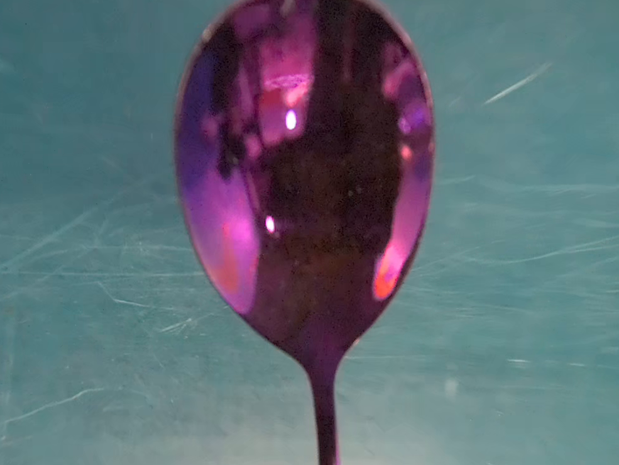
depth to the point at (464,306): 20cm
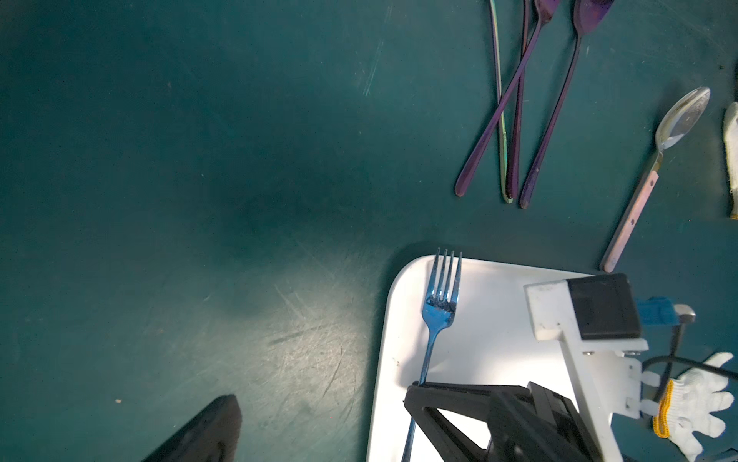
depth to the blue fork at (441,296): 20cm
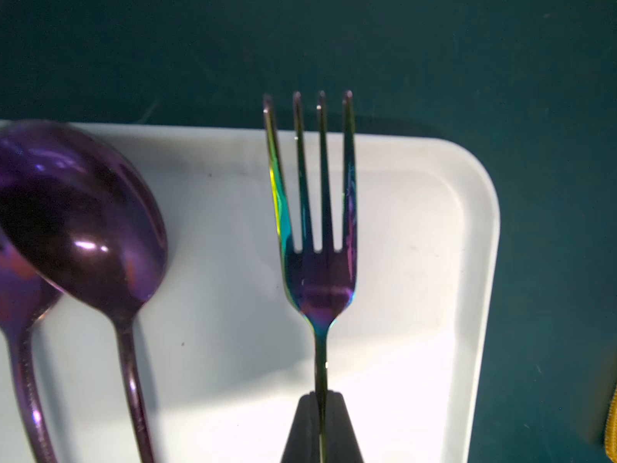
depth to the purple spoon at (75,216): 7cm
